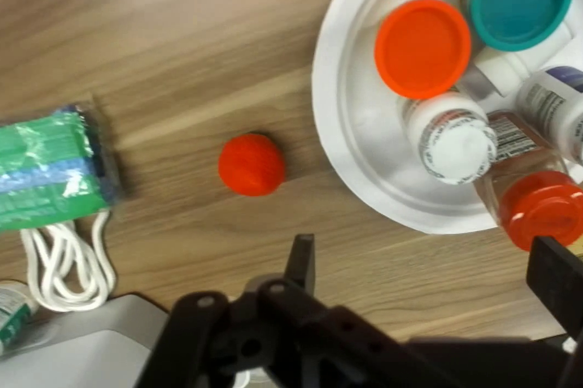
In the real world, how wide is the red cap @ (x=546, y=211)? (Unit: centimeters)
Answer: Roughly 4 cm.
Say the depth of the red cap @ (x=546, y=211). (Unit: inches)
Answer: Its depth is about 8 in.
